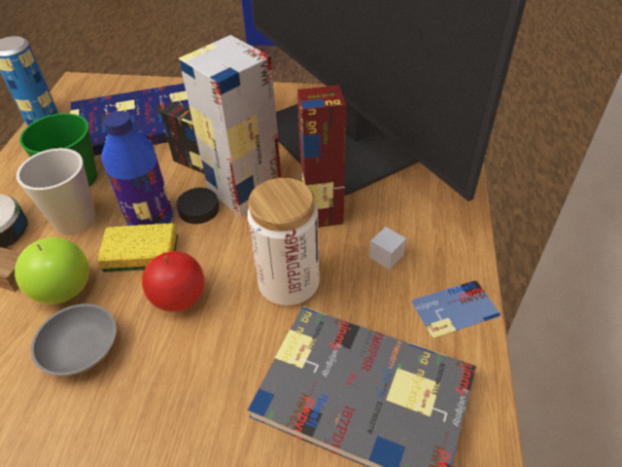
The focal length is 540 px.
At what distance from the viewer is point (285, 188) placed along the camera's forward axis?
1.832 ft

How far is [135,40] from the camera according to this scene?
269.5 cm

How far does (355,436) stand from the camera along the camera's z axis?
0.505 metres

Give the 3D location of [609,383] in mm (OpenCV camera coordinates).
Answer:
(455, 229, 829)

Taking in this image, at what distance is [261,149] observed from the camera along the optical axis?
68.5 centimetres

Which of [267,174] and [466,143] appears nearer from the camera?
[466,143]

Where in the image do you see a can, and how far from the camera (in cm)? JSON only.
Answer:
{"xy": [25, 80], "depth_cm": 81.3}

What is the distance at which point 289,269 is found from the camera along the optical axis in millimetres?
575

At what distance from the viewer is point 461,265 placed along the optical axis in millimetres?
662

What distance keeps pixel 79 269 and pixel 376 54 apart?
1.410 ft

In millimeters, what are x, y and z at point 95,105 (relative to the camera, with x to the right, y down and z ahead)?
(-350, -208, 884)

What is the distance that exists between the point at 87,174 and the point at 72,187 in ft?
0.358

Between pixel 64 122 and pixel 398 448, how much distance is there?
0.614 metres

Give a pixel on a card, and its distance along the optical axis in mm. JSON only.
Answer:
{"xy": [455, 308], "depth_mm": 618}

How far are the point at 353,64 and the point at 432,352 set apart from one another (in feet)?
1.259

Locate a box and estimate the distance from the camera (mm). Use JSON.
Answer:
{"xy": [233, 118], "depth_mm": 622}

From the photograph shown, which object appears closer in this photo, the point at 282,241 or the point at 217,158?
the point at 282,241

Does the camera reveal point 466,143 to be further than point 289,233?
Yes

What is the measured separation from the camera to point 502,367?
0.568 meters

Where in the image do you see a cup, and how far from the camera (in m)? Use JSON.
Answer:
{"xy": [63, 197], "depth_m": 0.659}

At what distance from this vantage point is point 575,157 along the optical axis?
200.3 centimetres
